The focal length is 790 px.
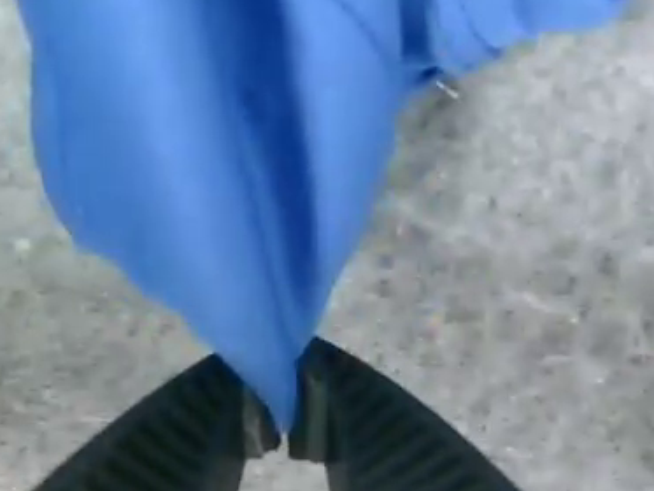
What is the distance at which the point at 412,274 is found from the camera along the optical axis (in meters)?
0.153

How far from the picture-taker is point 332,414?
0.118m

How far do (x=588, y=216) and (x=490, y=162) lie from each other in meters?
0.022

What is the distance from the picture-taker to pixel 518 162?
0.143m

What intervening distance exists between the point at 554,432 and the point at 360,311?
0.052 meters

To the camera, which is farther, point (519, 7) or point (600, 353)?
point (600, 353)

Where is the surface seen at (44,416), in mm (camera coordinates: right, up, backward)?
(-59, -35, -167)

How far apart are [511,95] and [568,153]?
16 mm

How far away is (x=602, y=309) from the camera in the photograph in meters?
0.157

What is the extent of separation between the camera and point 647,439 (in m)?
0.171

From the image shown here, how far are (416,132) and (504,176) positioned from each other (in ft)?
0.061

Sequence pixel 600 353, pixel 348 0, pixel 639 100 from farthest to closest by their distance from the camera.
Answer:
pixel 600 353, pixel 639 100, pixel 348 0

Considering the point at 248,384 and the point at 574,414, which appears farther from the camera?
the point at 574,414

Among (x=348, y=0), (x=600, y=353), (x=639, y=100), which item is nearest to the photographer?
(x=348, y=0)

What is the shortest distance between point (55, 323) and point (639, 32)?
0.395 feet

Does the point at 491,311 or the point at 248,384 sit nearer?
the point at 248,384

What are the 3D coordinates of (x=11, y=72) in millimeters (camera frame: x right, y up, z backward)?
(-54, 29, -135)

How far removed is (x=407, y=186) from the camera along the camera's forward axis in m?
0.145

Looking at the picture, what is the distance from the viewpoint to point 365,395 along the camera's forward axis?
120 mm

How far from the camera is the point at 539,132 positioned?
0.462 ft

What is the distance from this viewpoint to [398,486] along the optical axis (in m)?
0.100

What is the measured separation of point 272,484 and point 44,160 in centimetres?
8.6

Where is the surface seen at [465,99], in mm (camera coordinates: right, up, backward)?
(24, 26, -138)
